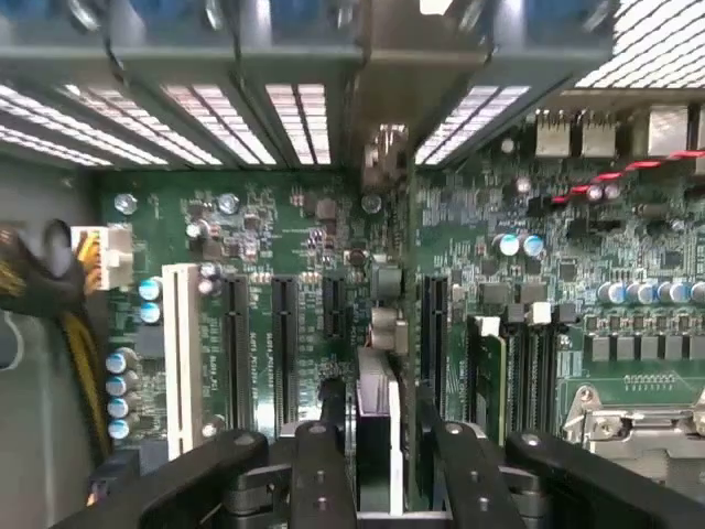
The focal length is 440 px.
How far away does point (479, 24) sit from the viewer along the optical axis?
69 millimetres

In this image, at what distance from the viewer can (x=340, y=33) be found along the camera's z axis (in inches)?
2.73

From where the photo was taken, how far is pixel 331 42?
70mm

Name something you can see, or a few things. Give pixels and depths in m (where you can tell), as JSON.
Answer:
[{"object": "memory stick", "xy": [495, 376], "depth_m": 0.156}, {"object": "processor socket", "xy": [632, 418], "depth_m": 0.182}, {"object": "green motherboard", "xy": [275, 237], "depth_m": 0.178}, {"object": "gpu", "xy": [384, 293]}]

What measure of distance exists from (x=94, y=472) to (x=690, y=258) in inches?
10.20

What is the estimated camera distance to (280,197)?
17.7cm

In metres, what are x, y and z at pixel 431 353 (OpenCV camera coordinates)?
(0.032, 0.034, 0.175)

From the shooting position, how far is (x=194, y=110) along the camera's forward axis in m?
0.098

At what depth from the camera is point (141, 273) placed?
6.92 inches

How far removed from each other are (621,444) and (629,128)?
130 mm

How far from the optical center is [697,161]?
152 mm

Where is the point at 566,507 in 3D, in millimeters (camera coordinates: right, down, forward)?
(46, 50, 91)

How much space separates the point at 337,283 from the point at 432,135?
0.075 metres

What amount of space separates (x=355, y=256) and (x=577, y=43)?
11.9 cm

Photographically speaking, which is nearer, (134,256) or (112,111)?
(112,111)

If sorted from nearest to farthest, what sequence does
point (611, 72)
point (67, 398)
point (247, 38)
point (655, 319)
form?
1. point (247, 38)
2. point (611, 72)
3. point (67, 398)
4. point (655, 319)

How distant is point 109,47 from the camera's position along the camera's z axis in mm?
69

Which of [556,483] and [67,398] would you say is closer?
[556,483]
